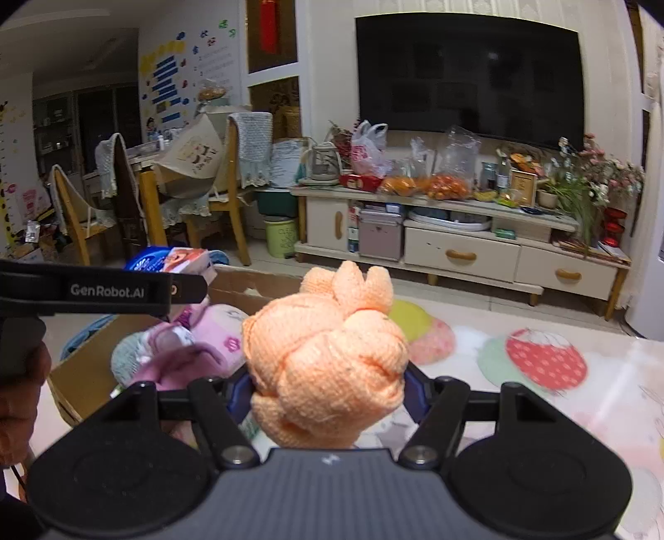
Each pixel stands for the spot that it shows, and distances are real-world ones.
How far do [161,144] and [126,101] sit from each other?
10.121ft

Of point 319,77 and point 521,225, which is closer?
point 521,225

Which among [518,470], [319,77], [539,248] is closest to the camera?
[518,470]

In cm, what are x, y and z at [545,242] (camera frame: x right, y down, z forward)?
(86.7, -19.6, 102.4)

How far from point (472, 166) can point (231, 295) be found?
108.0cm

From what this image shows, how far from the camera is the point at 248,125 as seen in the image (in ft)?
4.224

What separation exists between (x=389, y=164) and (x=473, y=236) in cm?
46.8

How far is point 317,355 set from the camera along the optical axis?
0.097 m

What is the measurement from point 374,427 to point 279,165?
5.094 ft

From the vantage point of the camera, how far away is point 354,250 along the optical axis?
1.393 metres

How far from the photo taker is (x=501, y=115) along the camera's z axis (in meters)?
1.031

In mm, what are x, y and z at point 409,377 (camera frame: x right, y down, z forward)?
(29, 32, 108)

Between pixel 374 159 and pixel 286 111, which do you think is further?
pixel 286 111

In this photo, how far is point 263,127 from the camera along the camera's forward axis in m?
1.394

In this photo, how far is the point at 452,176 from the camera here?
110.1cm

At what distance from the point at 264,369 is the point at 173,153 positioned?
4.729ft

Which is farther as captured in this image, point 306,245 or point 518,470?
point 306,245

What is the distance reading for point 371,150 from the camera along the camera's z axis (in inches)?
47.48

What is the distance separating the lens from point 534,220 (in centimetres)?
98.7

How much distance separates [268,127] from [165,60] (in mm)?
1364

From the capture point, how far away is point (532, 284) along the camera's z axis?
1.079 m

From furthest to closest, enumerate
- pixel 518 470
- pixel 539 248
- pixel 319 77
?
1. pixel 319 77
2. pixel 539 248
3. pixel 518 470

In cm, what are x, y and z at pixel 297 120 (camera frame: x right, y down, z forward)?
(-19.0, -94.1, 151.3)
